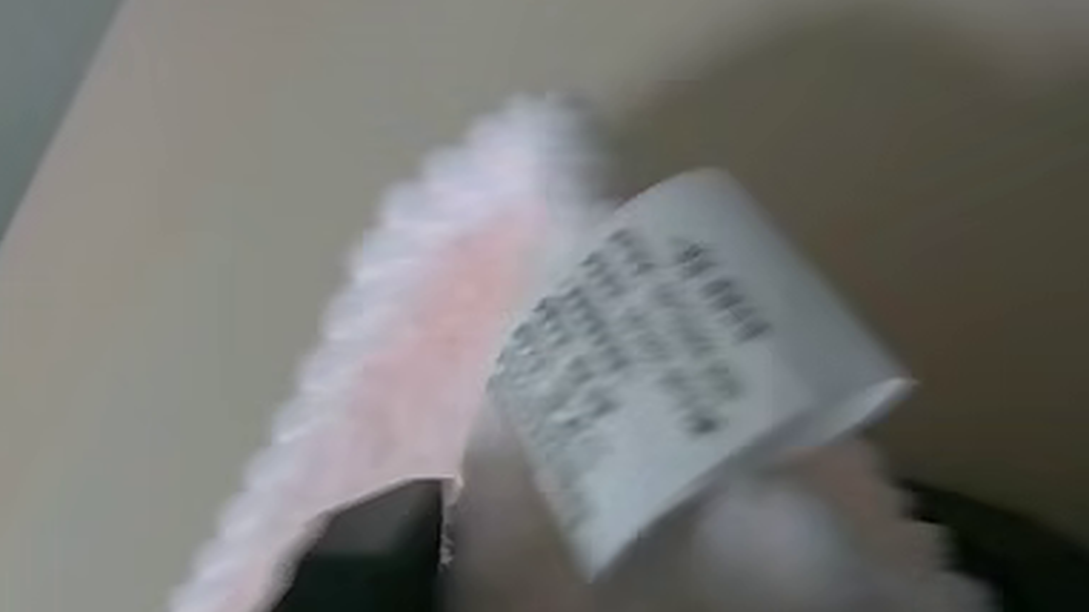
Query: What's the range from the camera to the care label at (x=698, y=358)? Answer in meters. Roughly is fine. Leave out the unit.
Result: 0.07
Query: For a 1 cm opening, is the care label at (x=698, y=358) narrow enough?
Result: no
